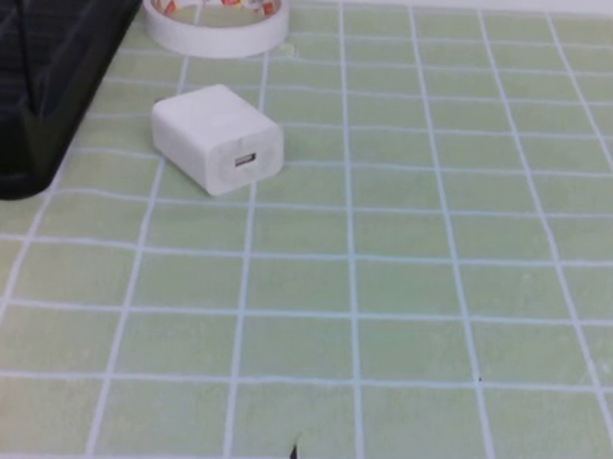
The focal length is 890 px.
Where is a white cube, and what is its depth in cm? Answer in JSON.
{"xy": [209, 130], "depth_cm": 44.7}
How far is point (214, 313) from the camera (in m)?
0.385
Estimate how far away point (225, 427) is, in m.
0.337
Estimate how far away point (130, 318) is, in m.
0.379
